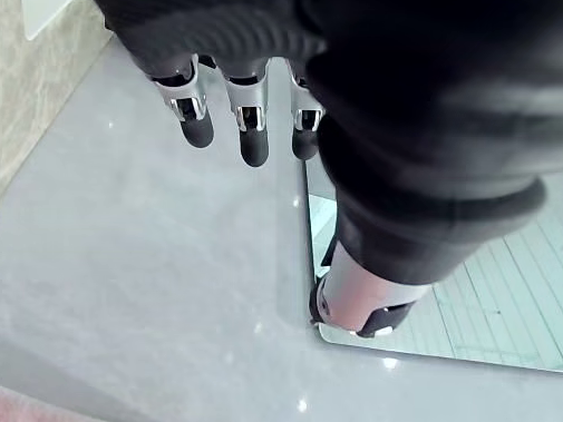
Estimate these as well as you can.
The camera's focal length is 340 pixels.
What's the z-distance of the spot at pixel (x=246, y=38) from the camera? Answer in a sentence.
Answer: Looking through the camera, the spot at pixel (x=246, y=38) is about 70 millimetres away.
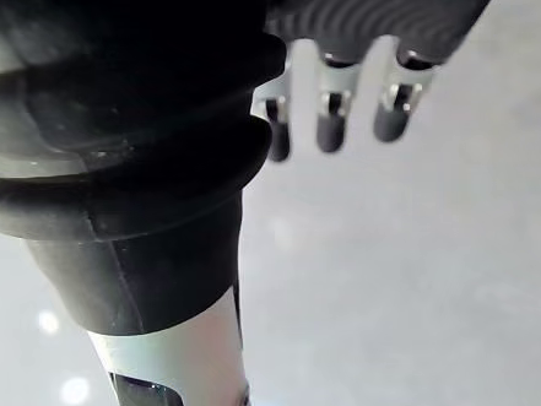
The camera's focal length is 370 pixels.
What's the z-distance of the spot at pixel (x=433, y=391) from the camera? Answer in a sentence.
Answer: Looking through the camera, the spot at pixel (x=433, y=391) is about 340 millimetres away.
